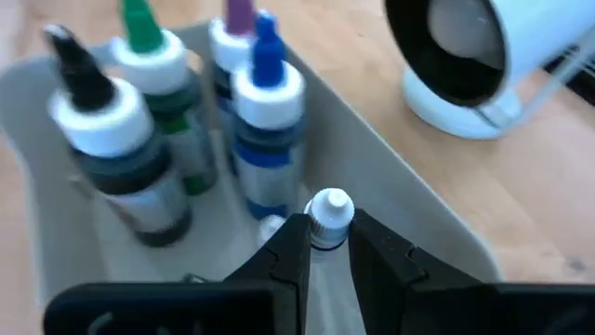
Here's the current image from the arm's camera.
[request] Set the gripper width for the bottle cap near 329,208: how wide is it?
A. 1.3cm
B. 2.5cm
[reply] A.
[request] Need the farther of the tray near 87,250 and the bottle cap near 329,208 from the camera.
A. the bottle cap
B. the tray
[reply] B.
